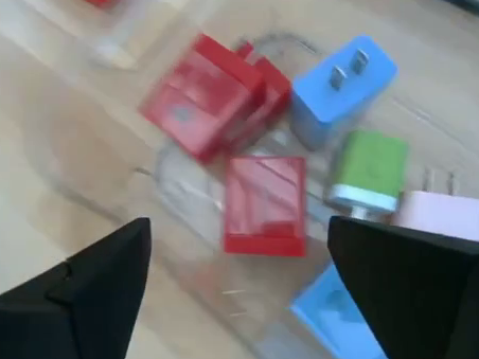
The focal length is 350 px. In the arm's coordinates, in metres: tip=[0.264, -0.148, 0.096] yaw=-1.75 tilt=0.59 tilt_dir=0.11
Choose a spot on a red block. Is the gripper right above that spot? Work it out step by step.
Red block: at (266, 195)
Where the gripper would land: (258, 238)
Gap right in the picture ≈ 0.005 m
Gap up in the picture ≈ 0.023 m
Picture right, in the arm's axes = (cos(yaw), sin(yaw)) = (cos(-1.75), sin(-1.75)) = (-0.178, -0.984)
Picture up, in the arm's axes = (-sin(yaw), cos(yaw)) = (0.984, -0.178)
Move = gap right * picture right + gap up * picture up = 0.005 * (-0.178, -0.984) + 0.023 * (0.984, -0.178) = (0.022, -0.009) m
Target = tip + move = (0.264, -0.148) + (0.022, -0.009) = (0.286, -0.157) m
Distance to move = sqrt(0.022^2 + (-0.009)^2) = 0.024 m
Lined up (within 0.02 m)? 0.024 >= 0.02, so no
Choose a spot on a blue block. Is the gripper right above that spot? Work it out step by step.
Blue block: at (324, 105)
Where the gripper would land: (258, 238)
Gap right in the picture ≈ 0.034 m
Gap up in the picture ≈ 0.063 m
Picture right, in the arm's axes = (cos(yaw), sin(yaw)) = (cos(-1.75), sin(-1.75)) = (-0.178, -0.984)
Picture up, in the arm's axes = (-sin(yaw), cos(yaw)) = (0.984, -0.178)
Move = gap right * picture right + gap up * picture up = 0.034 * (-0.178, -0.984) + 0.063 * (0.984, -0.178) = (0.056, -0.045) m
Target = tip + move = (0.264, -0.148) + (0.056, -0.045) = (0.320, -0.193) m
Distance to move = sqrt(0.056^2 + (-0.045)^2) = 0.072 m
Lined up (within 0.02 m)? 0.072 >= 0.02, so no
